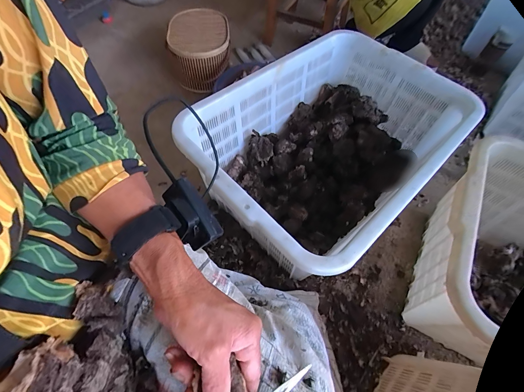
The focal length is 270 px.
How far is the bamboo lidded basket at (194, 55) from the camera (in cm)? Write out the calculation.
Endpoints: (198, 7), (198, 92)
Actual span ≈ 31.6 cm
Span in pixels = 92 − 7 = 85 px
Depth = focal length × actual span ÷ span in pixels = 270 × 31.6 ÷ 85 = 100.4 cm
